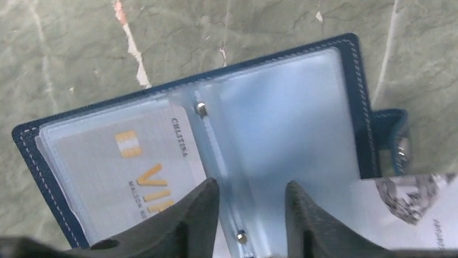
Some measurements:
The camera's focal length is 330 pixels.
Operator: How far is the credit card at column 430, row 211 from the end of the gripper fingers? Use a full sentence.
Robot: From the fingertips, the distance to the credit card at column 430, row 211 comes to 7.5 cm.
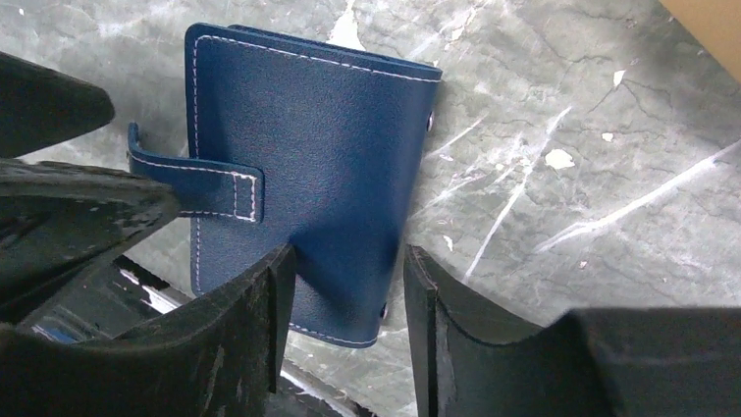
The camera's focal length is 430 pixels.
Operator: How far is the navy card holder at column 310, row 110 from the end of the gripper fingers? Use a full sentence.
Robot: From the fingertips, the distance to the navy card holder comes to 5.2 cm.
